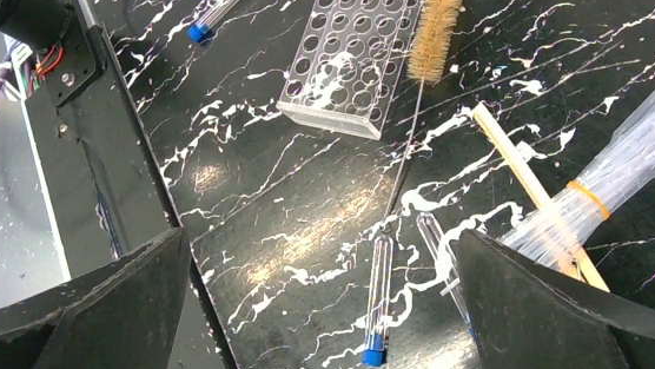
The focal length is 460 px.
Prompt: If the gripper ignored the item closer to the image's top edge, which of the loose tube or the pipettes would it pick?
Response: The loose tube

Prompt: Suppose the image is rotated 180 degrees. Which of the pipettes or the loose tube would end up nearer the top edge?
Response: The loose tube

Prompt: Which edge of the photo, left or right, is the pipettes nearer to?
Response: Right

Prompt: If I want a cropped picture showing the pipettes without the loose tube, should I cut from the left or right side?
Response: Left

